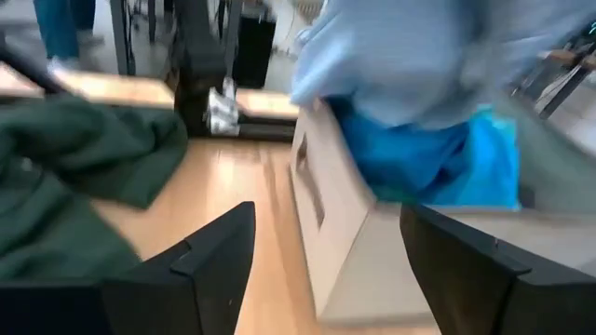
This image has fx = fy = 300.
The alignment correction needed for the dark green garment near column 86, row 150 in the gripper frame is 11.1 inches to the left and 2.4 inches down.
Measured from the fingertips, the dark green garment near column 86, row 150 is 15.6 inches away.
